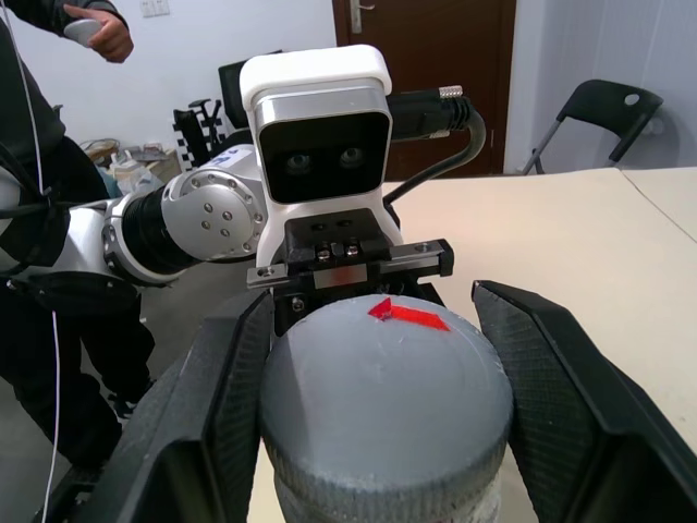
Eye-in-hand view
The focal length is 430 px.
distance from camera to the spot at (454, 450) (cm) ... 7
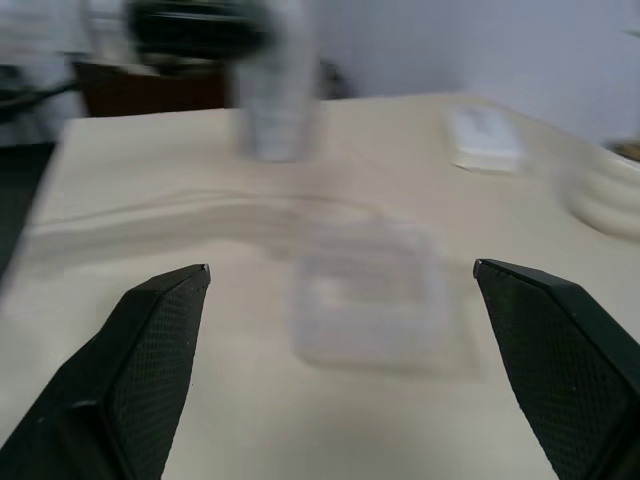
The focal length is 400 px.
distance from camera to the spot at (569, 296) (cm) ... 7
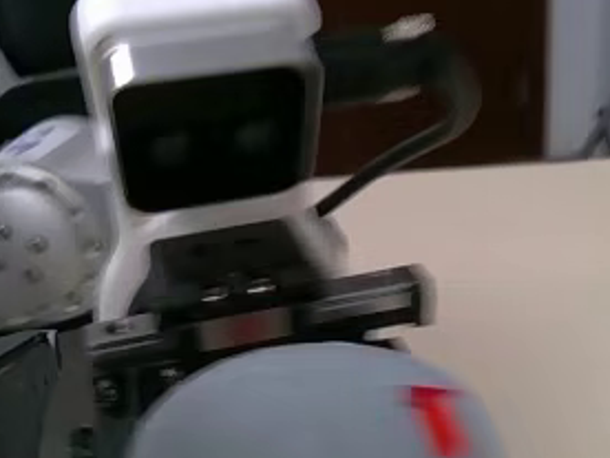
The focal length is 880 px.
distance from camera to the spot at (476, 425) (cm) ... 12
